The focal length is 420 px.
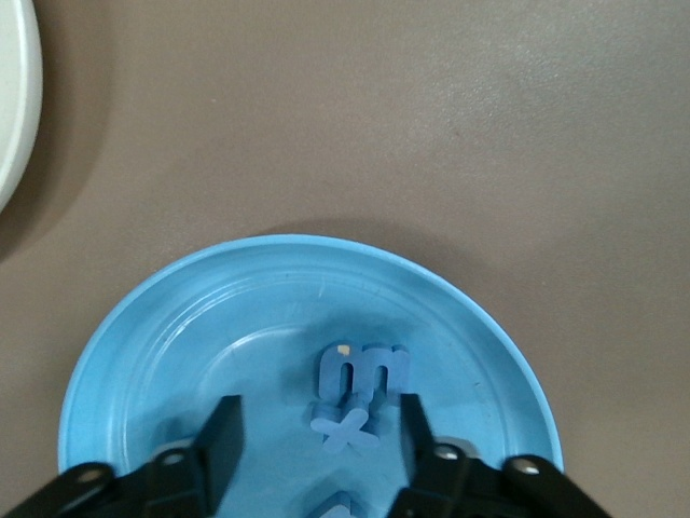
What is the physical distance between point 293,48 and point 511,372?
0.499ft

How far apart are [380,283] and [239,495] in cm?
11.9

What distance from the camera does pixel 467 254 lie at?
6.74 inches

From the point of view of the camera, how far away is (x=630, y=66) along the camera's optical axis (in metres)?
0.156

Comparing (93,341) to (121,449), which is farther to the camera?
(121,449)

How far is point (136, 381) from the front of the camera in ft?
0.589

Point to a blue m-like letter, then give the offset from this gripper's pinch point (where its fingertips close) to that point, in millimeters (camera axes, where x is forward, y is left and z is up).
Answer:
(369, 372), offset (5, -20, 14)

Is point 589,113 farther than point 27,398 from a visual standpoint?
No

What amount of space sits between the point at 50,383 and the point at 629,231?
0.865 ft

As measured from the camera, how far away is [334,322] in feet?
0.568

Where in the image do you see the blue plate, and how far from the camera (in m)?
(194,345), 0.179 m

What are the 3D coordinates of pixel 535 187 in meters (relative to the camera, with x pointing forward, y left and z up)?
(0.165, -0.075, 0.029)

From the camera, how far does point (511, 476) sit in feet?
0.330

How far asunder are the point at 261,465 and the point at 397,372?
0.077m

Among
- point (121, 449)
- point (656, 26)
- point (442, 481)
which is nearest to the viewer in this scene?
point (442, 481)

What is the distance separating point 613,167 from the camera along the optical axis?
6.36 inches

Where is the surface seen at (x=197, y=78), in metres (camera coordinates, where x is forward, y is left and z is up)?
(0.169, 0.061, 0.075)

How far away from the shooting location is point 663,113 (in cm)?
15.7

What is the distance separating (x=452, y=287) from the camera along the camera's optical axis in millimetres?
145
